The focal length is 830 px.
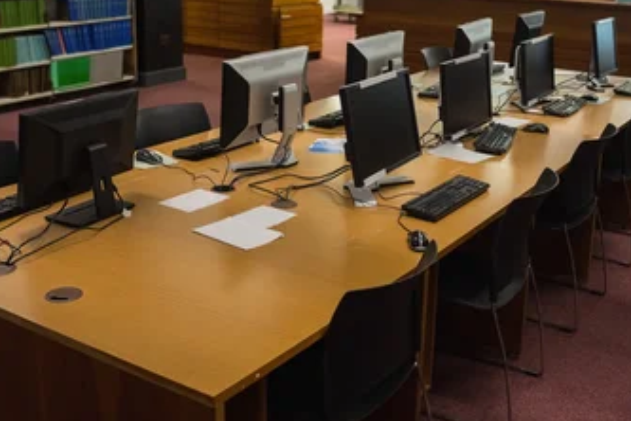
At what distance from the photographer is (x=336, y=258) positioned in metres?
2.64

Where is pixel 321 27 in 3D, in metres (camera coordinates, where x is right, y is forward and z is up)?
(0.08, 10.93, 2.44)

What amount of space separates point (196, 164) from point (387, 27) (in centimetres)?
650

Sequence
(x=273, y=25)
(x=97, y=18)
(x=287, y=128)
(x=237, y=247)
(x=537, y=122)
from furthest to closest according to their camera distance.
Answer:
(x=273, y=25) > (x=97, y=18) > (x=537, y=122) > (x=287, y=128) > (x=237, y=247)

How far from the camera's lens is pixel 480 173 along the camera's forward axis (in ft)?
11.8

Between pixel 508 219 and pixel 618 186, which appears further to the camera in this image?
pixel 618 186

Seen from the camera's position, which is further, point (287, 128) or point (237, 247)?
point (287, 128)

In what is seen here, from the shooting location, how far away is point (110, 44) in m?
8.33

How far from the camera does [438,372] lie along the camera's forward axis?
344cm

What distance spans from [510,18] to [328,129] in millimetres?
5313

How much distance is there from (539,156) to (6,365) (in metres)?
2.55

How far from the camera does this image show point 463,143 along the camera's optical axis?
4.08m

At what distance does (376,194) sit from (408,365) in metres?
0.92

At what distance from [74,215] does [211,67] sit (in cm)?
746

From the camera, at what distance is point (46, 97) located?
7.91 m

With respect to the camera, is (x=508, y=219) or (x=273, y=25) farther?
(x=273, y=25)

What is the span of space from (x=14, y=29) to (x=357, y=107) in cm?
533

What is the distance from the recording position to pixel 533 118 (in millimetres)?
4661

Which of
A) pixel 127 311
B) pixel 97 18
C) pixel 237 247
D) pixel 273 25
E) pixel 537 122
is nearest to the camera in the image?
pixel 127 311

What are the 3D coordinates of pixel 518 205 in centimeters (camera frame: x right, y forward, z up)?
(69, 279, 2)

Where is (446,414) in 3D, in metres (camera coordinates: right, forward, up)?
(0.49, 3.14, -0.76)

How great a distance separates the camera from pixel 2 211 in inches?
113

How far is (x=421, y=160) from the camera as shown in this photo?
3.77 meters
